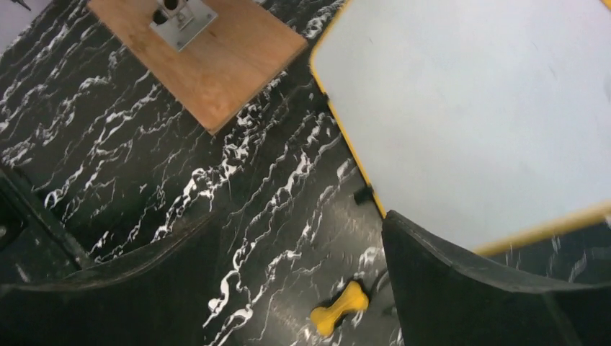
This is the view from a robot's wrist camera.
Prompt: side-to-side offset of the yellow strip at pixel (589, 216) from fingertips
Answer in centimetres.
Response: 22.5 to the right

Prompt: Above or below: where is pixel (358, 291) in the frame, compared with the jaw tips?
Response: Below

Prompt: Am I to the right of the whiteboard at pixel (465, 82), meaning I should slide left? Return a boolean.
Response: False

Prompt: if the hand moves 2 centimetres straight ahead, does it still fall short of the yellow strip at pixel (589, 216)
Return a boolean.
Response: True

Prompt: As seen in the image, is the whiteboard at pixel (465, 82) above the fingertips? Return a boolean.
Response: True

